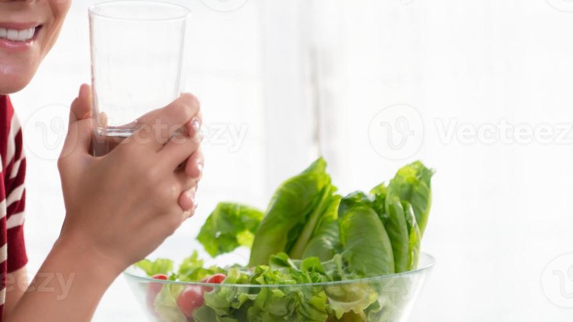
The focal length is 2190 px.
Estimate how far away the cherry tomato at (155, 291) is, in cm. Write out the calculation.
Endpoints: (164, 275), (150, 310)
Physical size ≈ 3.1 cm
Apparent size = sqrt((164 - 150)^2 + (310 - 275)^2) = 38 px
Distance = focal length * physical size / apparent size = 2190 * 3.1 / 38 = 178.7 cm
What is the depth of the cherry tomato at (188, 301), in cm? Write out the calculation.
Endpoints: (191, 284), (191, 321)
Physical size ≈ 3.0 cm
Apparent size = 321 - 284 = 37 px
Distance = focal length * physical size / apparent size = 2190 * 3.0 / 37 = 177.6 cm
